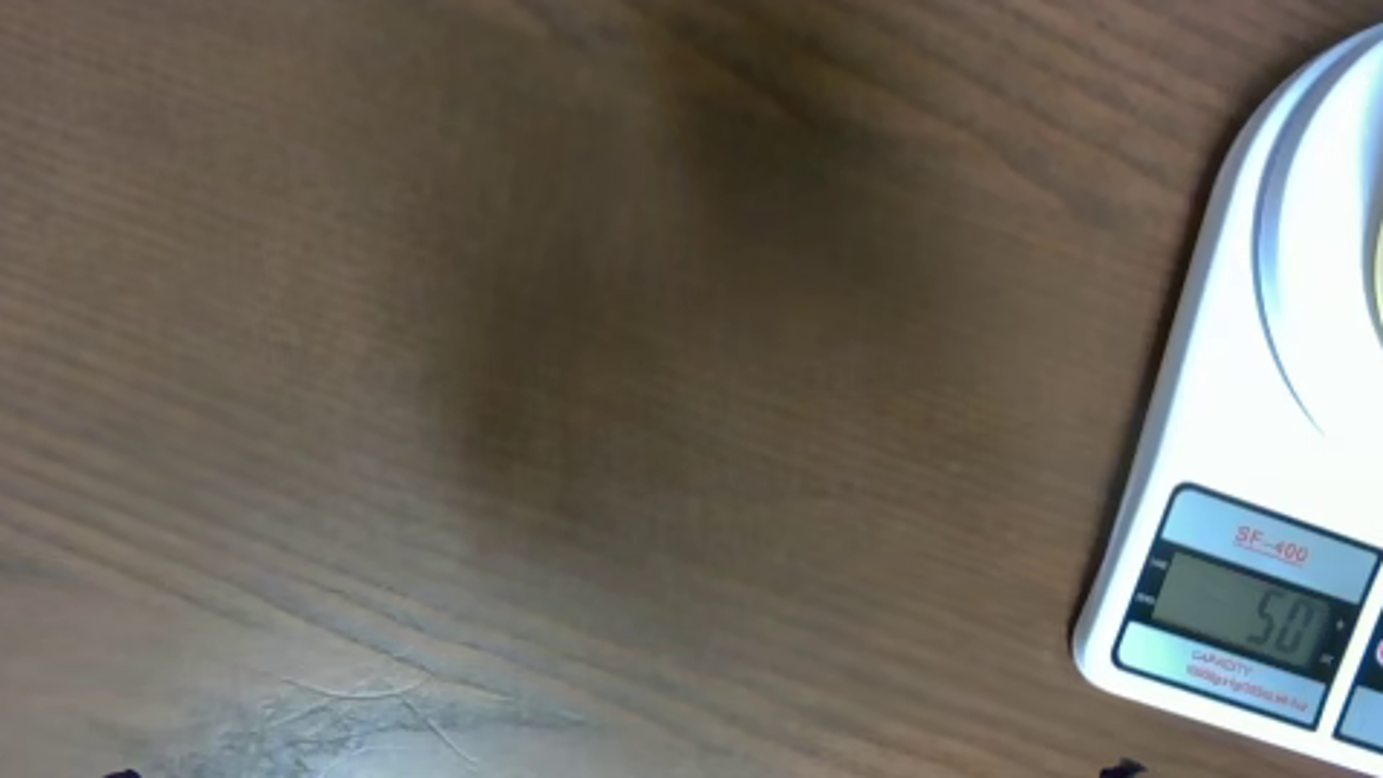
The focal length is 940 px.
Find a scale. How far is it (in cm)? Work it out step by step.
Pixel: (1317, 600)
Opposite edges: (1313, 62), (1313, 753)
Apparent size = 753 - 62 = 691 px
Actual size ≈ 19.8 cm
Distance from the camera = focal length · actual size / apparent size = 940 · 19.8 / 691 = 26.9 cm
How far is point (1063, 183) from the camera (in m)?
0.279
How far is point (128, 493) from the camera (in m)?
0.249
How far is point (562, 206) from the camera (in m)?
0.263
